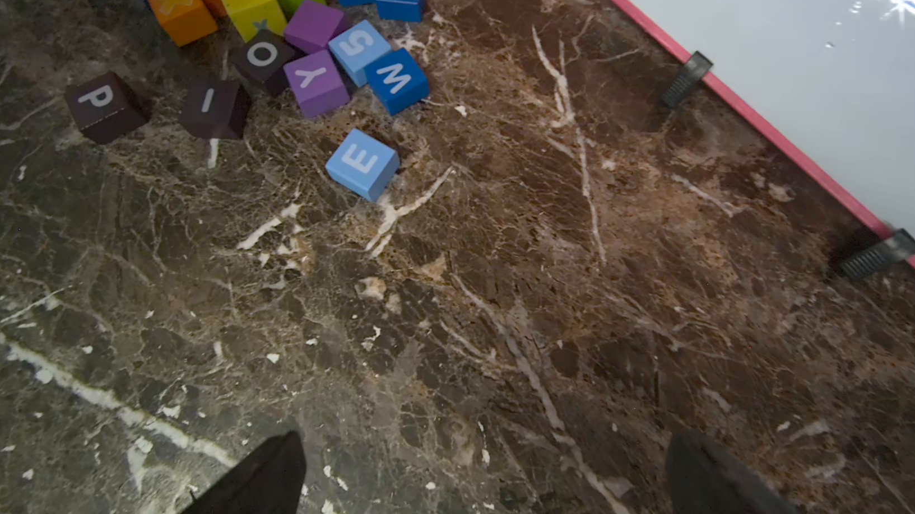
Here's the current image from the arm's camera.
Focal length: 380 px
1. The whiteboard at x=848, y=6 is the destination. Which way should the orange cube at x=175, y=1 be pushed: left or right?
right
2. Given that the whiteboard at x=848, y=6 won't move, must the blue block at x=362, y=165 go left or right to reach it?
right
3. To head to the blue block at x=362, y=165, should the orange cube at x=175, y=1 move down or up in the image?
down
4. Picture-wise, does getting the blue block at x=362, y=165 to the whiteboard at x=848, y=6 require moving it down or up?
up
